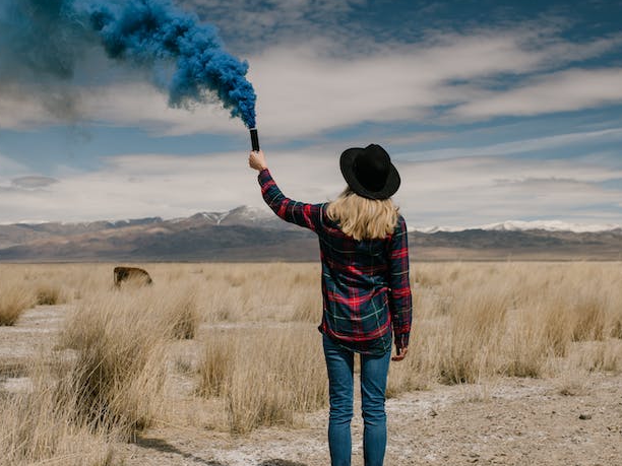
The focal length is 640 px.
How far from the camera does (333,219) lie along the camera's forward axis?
3.80 meters

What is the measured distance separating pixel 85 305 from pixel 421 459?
600 cm

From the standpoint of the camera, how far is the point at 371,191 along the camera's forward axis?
3760mm

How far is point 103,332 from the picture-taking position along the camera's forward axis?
6683mm

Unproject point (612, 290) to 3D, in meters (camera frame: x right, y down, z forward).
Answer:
(6.33, 1.22, 13.08)

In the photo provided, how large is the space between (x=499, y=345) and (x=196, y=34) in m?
5.62

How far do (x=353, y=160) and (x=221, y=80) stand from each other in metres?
2.13

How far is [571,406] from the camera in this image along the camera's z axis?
6253 millimetres

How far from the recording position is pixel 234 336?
27.4 feet

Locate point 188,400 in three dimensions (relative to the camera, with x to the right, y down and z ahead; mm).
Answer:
(-1311, 1802, 6796)

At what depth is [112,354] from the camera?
20.3ft

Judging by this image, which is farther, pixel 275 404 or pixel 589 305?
pixel 589 305

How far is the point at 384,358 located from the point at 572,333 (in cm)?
695

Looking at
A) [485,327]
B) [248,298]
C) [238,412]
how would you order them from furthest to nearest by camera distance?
[248,298] > [485,327] > [238,412]

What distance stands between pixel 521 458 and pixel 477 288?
8.89m

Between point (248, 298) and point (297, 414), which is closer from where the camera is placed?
point (297, 414)

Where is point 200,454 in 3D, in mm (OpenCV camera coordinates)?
(-901, 1816, 5166)

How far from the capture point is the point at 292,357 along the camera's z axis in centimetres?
696

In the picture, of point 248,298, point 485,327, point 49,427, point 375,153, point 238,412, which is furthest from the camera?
point 248,298

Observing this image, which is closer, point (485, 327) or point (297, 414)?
point (297, 414)

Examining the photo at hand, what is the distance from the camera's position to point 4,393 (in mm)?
6764

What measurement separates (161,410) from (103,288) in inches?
513

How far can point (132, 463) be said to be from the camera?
4.86m
